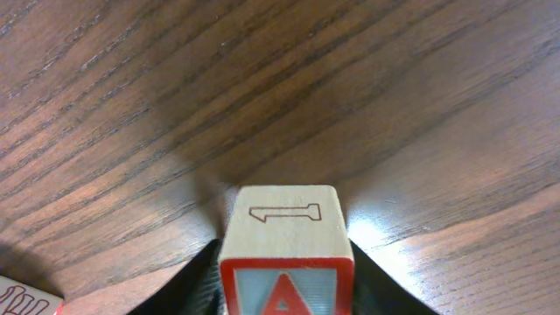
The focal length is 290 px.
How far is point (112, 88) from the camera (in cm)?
7.8
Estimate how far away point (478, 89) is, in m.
0.074
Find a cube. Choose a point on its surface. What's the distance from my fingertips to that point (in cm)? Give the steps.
Where the fingertips would meet: at (276, 260), depth ≈ 9.5 cm
Cube: at (286, 258), depth ≈ 6.3 cm
Forward = object depth - fingertip depth = 6.3 - 9.5 = -3.2 cm
Right of the fingertips ≈ 0.2 cm
Down from the fingertips ≈ -1.2 cm
Straight-line distance = √(forward² + right² + down²) = √((-3.2)² + 0.2² + (-1.2)²) = 3.4 cm
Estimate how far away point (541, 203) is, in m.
0.087
